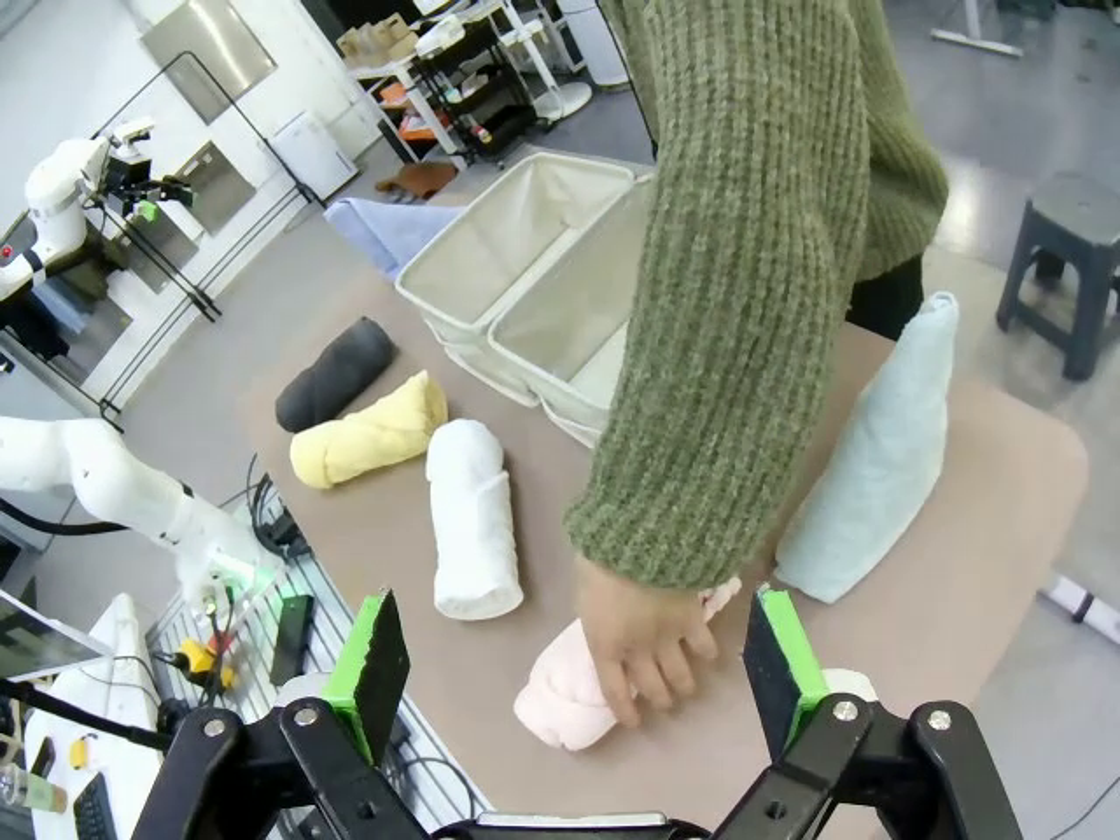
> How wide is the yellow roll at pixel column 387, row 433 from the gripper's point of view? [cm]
Around 7.5 cm.
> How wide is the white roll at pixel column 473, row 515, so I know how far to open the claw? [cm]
Around 7.7 cm.
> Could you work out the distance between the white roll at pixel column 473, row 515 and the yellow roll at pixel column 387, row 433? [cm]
Around 20.4 cm.
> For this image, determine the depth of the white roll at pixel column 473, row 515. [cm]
Around 61.1 cm.
